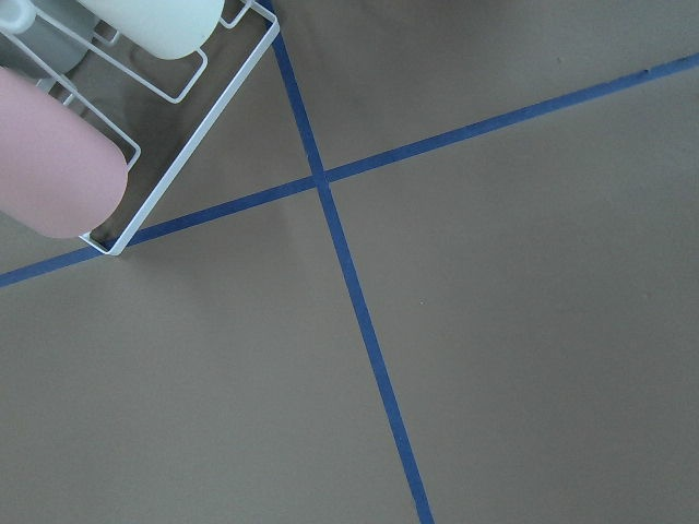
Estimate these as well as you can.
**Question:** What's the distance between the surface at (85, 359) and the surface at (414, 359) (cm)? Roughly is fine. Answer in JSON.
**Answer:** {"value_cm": 28}

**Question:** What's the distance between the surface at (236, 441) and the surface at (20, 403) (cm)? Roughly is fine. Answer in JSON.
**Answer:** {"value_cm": 19}

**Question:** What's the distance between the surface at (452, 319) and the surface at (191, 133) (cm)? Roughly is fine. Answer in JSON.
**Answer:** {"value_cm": 27}

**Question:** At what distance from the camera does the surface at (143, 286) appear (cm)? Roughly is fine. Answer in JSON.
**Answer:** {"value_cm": 43}

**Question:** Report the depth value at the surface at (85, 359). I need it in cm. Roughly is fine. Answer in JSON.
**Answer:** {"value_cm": 43}

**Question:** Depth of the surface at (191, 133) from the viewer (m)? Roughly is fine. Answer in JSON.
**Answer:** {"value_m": 0.44}

